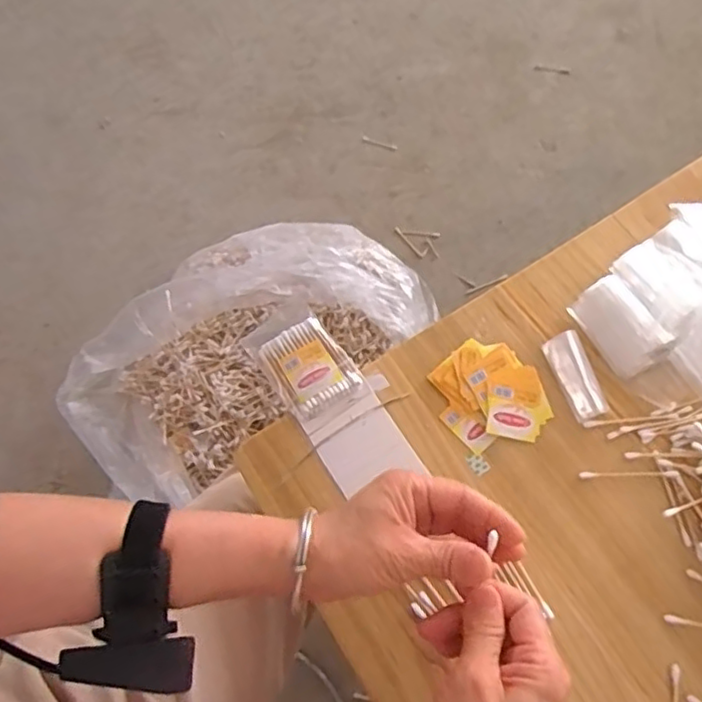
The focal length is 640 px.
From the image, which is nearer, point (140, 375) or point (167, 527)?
point (167, 527)

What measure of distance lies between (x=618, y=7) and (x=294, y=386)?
1204mm

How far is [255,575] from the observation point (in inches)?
13.90

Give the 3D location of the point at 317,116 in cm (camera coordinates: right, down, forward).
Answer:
(-6.5, -45.5, 124.3)

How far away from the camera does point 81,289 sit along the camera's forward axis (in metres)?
1.144

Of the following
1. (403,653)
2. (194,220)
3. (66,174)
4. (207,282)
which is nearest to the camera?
(403,653)

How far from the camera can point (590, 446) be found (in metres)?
0.468

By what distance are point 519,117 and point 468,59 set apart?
0.193m

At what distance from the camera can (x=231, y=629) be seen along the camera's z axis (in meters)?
0.470

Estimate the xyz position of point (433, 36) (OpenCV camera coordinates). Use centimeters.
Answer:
(16.7, -63.8, 130.1)

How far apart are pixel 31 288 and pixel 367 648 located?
98.8 cm

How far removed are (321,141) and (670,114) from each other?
0.632 m

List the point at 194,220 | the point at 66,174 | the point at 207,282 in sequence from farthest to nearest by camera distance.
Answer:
1. the point at 66,174
2. the point at 194,220
3. the point at 207,282

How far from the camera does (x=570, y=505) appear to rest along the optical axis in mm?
456

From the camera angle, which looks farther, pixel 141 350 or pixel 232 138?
pixel 232 138

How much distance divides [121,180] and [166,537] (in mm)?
1056

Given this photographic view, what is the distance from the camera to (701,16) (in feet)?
4.138

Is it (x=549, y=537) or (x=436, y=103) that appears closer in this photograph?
(x=549, y=537)

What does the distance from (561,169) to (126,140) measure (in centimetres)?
85.0

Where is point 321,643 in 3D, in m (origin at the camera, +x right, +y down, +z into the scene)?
(-0.038, 0.380, 0.833)

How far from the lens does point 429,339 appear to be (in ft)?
1.671

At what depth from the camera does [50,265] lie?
116.7 centimetres

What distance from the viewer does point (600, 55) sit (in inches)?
48.33
